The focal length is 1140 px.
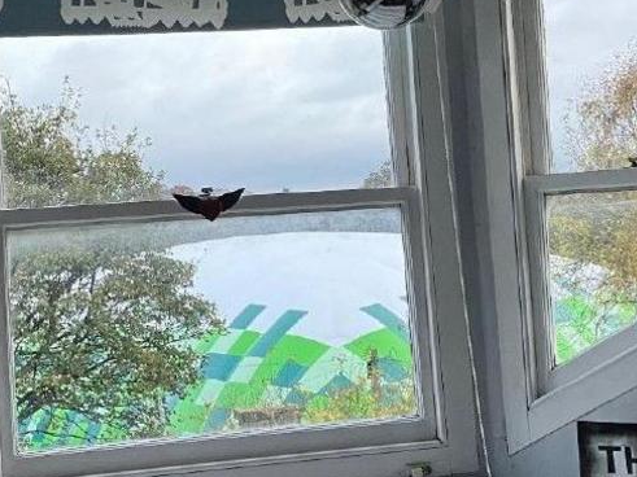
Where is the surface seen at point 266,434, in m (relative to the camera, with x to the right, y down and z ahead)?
(-0.14, 0.51, 2.97)

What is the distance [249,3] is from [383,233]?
703 mm

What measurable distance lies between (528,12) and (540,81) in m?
0.18

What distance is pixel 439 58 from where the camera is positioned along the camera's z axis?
303 cm

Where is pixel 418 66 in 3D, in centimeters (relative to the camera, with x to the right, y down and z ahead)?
(26, -45, 302)

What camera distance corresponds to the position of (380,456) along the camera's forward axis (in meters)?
2.98

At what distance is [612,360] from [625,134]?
0.56 metres

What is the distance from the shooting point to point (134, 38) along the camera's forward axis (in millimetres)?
2907

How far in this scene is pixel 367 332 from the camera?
3.06m

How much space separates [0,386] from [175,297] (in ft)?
1.63

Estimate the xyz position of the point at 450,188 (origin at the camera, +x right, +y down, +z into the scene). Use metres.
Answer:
(0.34, -0.13, 3.02)

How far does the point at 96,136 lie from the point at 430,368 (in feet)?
3.50

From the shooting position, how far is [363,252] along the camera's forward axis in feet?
10.0

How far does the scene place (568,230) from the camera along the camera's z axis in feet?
9.71

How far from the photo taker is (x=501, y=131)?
2955 millimetres

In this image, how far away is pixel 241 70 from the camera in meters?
2.99

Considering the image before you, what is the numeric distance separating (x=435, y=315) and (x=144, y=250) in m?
0.78

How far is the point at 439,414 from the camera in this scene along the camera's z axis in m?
3.04
